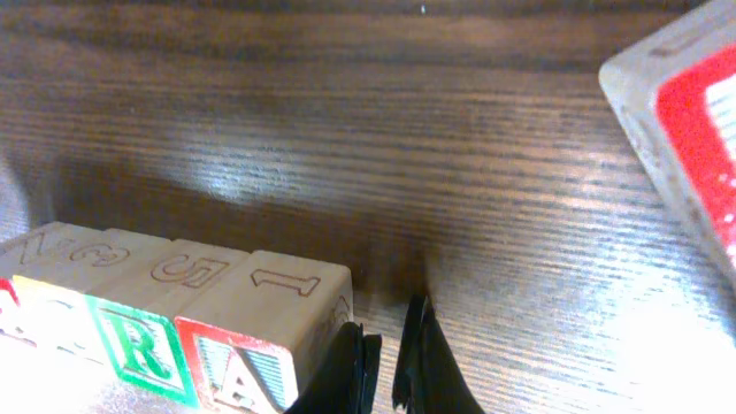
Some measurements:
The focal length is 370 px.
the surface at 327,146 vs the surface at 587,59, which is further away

the surface at 327,146

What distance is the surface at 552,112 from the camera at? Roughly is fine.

around 3 inches

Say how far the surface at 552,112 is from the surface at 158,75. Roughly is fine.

around 4 inches

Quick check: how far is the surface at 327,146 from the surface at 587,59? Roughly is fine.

around 2 inches

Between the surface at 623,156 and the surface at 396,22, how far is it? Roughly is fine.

around 2 inches

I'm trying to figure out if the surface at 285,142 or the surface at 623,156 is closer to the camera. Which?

the surface at 623,156

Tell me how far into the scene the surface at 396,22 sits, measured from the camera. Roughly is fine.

around 3 inches

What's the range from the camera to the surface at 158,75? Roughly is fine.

around 4 inches

